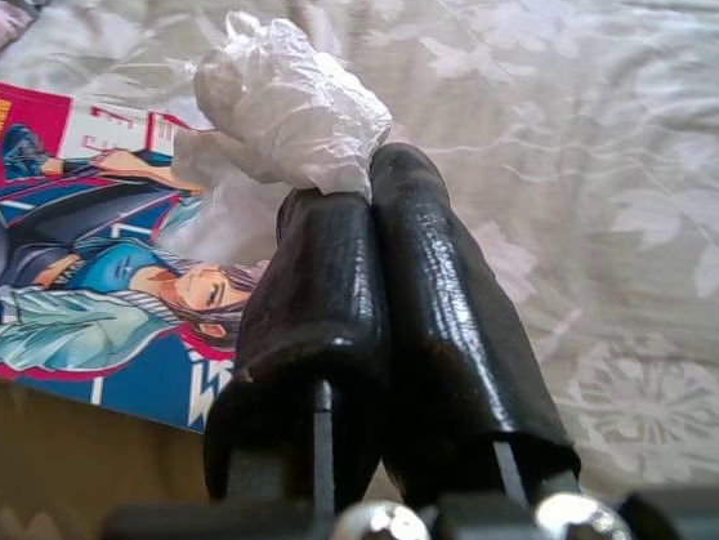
pixel (656, 464) distance from viewpoint - 200 millimeters
farther-by pixel (389, 62) vs pixel (151, 492) - 124 millimeters
pixel (68, 1) / pixel (389, 62) distance - 225 millimeters
